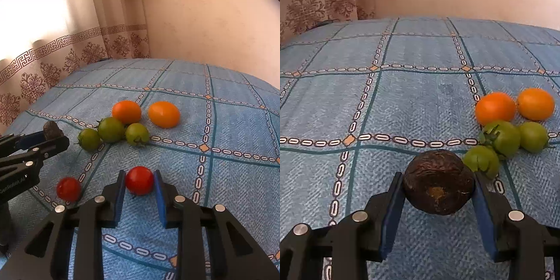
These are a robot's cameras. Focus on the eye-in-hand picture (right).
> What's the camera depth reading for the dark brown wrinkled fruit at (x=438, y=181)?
10.0 centimetres, roughly.
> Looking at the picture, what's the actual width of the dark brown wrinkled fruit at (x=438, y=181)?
3.7 centimetres
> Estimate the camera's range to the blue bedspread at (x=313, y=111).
Roughly 19.6 centimetres.
